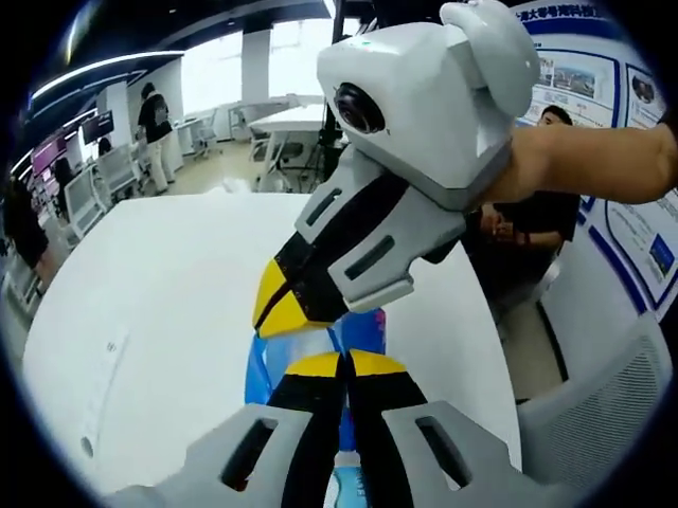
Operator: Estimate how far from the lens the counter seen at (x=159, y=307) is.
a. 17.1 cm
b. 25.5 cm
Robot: b.
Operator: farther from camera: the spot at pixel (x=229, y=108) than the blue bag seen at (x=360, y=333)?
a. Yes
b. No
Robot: a.
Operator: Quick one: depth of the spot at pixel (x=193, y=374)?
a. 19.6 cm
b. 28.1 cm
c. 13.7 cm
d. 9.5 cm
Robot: a.
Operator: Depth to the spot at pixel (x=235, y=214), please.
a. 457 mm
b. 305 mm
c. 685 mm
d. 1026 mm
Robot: a.
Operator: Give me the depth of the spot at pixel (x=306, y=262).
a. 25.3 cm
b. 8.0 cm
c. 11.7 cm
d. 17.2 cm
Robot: c.
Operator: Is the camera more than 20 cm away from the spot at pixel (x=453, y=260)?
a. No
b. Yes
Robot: b.
